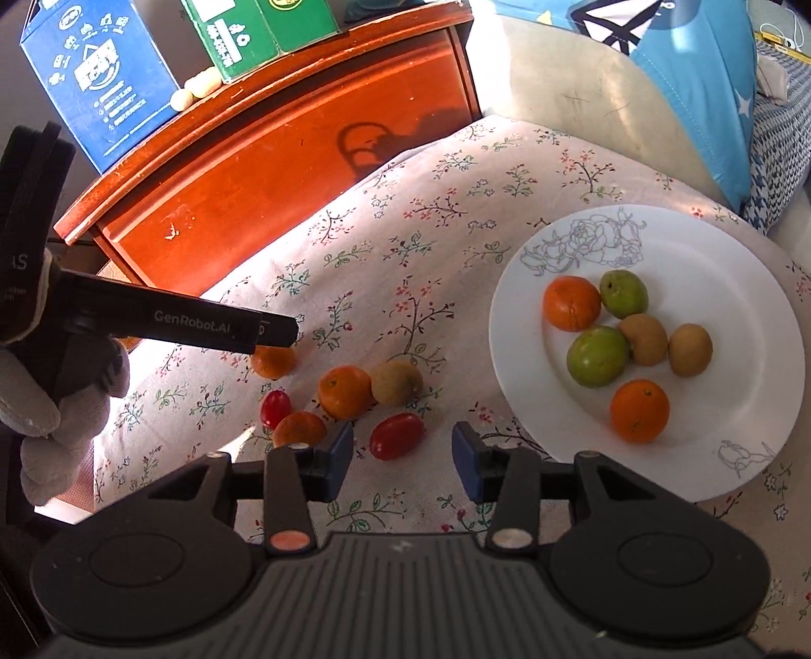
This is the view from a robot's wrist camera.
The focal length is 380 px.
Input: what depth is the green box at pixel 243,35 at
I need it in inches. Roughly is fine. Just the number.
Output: 9
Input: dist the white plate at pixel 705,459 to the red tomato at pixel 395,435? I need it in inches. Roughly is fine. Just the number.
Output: 6
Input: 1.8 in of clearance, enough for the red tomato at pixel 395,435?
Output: yes
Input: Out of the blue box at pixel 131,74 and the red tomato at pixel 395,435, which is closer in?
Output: red tomato
